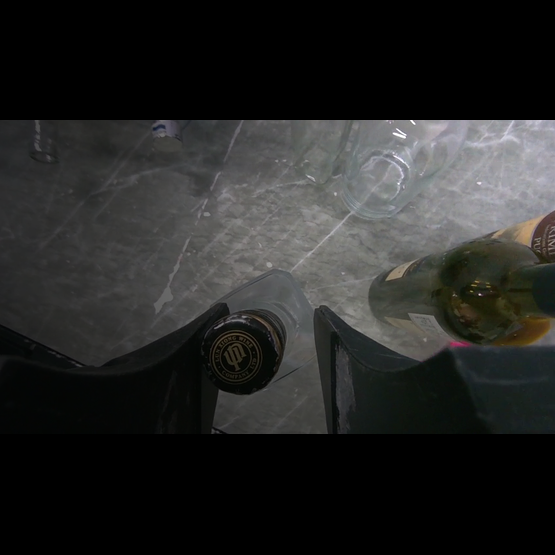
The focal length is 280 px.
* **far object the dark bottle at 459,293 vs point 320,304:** point 320,304
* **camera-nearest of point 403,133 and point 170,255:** point 403,133
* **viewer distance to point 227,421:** 0.366 m
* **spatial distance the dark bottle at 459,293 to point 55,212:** 0.506 m
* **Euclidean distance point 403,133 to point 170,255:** 0.313 m
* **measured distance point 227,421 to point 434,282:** 0.306 m
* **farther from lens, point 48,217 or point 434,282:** point 48,217
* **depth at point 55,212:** 0.406 m
